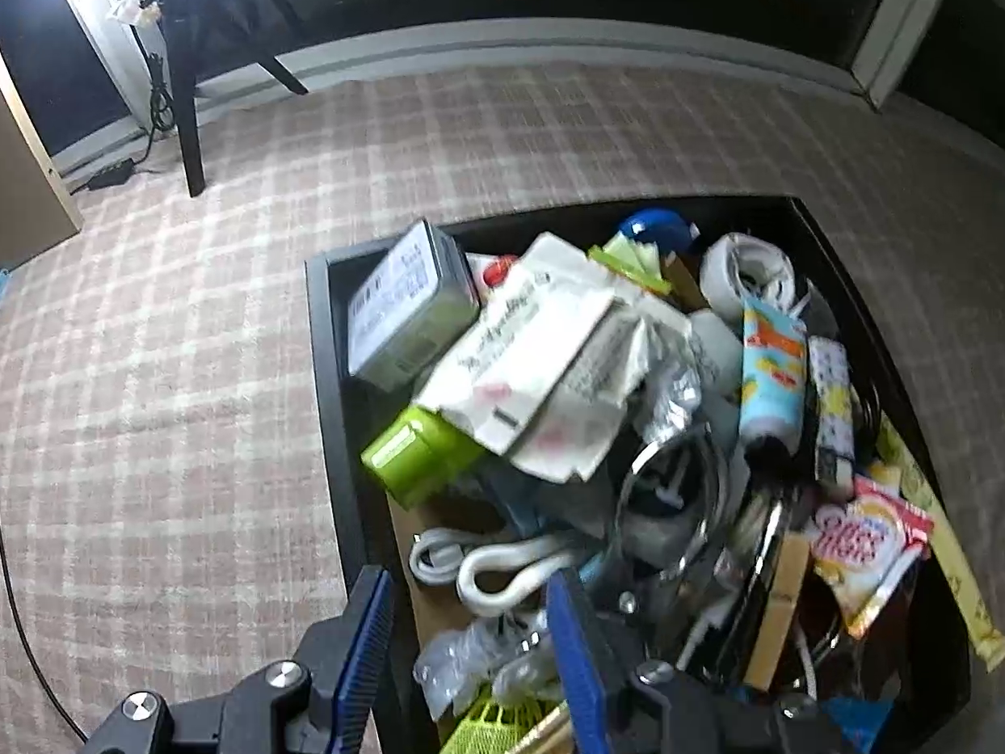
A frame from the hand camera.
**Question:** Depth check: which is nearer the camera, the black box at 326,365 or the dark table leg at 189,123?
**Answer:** the black box

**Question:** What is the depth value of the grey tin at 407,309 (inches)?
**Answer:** around 7.6 inches

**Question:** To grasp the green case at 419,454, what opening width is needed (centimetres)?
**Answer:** around 3.1 centimetres

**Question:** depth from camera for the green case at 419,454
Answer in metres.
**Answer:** around 0.159 metres

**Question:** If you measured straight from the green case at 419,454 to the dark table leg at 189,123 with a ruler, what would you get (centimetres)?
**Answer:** around 32.0 centimetres

